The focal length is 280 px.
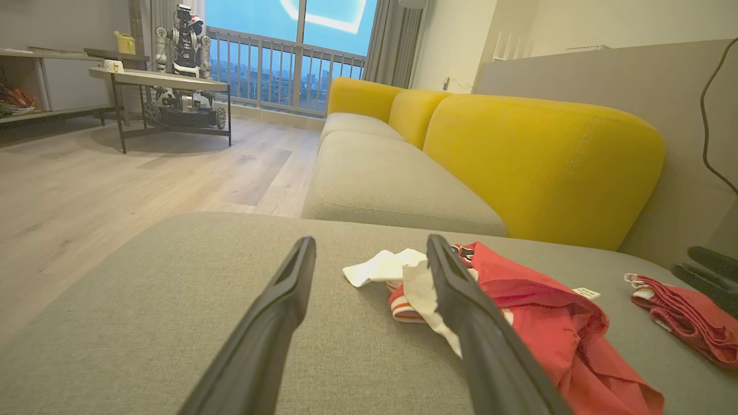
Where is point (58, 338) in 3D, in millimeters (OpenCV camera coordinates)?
(-274, 105, 232)

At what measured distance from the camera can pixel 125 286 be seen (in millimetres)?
298

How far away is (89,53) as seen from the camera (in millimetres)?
2097

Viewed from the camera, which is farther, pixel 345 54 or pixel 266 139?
pixel 345 54

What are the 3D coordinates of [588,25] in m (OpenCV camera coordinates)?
(1.067, -0.947, 1.303)

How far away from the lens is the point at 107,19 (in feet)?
7.77

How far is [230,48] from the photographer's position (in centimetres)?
343.2

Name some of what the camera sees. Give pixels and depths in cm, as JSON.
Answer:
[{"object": "garment", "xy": [530, 312], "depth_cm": 28.4}]

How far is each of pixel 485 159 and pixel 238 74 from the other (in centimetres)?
367.3

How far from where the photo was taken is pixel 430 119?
175.1 centimetres

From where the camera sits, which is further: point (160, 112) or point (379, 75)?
point (379, 75)

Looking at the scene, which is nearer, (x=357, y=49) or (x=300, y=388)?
(x=300, y=388)

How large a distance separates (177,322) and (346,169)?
67.9 centimetres

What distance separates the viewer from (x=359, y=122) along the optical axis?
2.15 metres

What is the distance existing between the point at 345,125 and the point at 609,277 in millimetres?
1689

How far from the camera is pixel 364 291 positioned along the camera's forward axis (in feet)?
1.10

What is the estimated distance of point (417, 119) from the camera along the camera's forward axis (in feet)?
6.11

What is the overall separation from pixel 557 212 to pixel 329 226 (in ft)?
2.00
